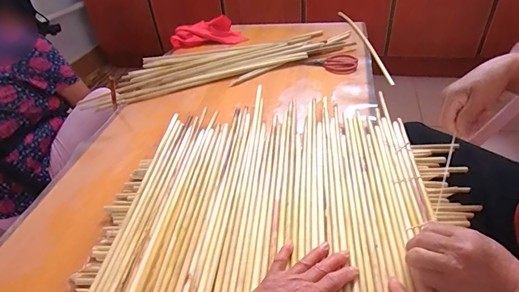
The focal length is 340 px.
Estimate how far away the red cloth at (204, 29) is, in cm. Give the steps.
Endpoints: (171, 44), (247, 38)
Actual span ≈ 24.5 cm
Span in the image = √((247 - 171)² + (44 - 38)²) = 76 px
Distance = focal length × actual span / span in the image = 340 × 24.5 / 76 = 109.6 cm
